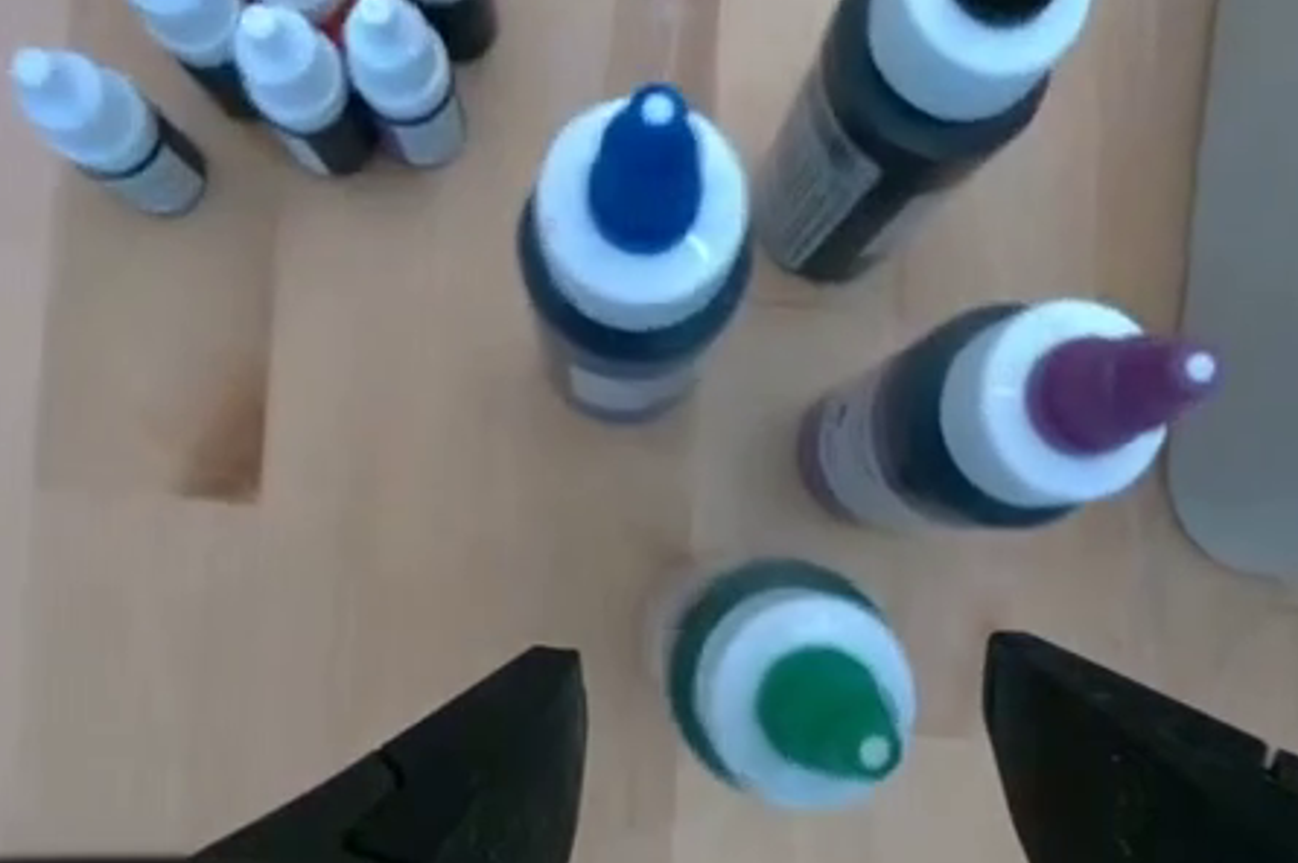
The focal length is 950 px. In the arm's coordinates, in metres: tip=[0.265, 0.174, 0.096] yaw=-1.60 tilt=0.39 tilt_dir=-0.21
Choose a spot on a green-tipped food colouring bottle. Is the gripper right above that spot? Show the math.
Green-tipped food colouring bottle: pixel (783, 648)
Going straight down, the gripper lands at: (787, 667)
Error right in the picture ≈ 0.001 m
Error up in the picture ≈ 0.002 m
Picture right, in the arm's axes = (cos(yaw), sin(yaw)) = (cos(-1.60), sin(-1.60)) = (-0.029, -1.000)
Picture up, in the arm's axes = (-sin(yaw), cos(yaw)) = (1.000, -0.029)
Move = error right × picture right + error up × picture up = 0.001 × (-0.029, -1.000) + 0.002 × (1.000, -0.029) = (0.002, -0.001) m
Target = tip + move = (0.265, 0.174) + (0.002, -0.001) = (0.267, 0.173) m
Distance to move = √(0.002² + (-0.001)²) = 0.002 m
Lined up (within 0.02 m)? 0.002 < 0.02, so yes
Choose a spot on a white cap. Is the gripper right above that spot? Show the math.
White cap: pixel (83, 103)
Going straight down, the gripper lands at: (787, 667)
Error right in the picture ≈ -0.114 m
Error up in the picture ≈ 0.090 m
Picture right, in the arm's axes = (cos(yaw), sin(yaw)) = (cos(-1.60), sin(-1.60)) = (-0.029, -1.000)
Picture up, in the arm's axes = (-sin(yaw), cos(yaw)) = (1.000, -0.029)
Move = error right × picture right + error up × picture up = -0.114 × (-0.029, -1.000) + 0.090 × (1.000, -0.029) = (0.093, 0.111) m
Target = tip + move = (0.265, 0.174) + (0.093, 0.111) = (0.358, 0.285) m
Distance to move = √(0.093² + 0.111²) = 0.145 m
Lined up (within 0.02 m)? 0.145 ≥ 0.02, so no
